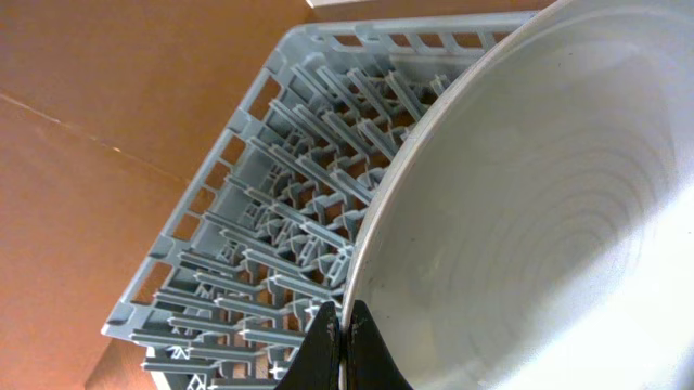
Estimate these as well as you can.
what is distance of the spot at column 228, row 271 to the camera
460 millimetres
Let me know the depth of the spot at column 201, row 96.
550 millimetres
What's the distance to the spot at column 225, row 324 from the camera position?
426 millimetres
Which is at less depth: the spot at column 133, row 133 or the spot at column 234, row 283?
the spot at column 234, row 283
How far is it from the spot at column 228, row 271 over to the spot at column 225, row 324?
67 millimetres
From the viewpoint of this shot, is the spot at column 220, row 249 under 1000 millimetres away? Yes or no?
yes
